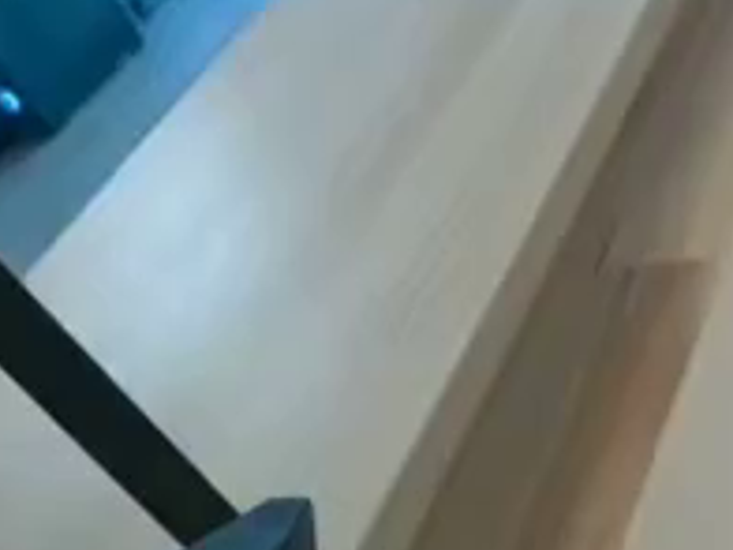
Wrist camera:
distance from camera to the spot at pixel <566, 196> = 29.5 cm
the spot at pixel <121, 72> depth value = 367.8 cm
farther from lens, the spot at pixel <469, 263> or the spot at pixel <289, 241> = the spot at pixel <289, 241>
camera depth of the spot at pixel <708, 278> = 30.4 cm
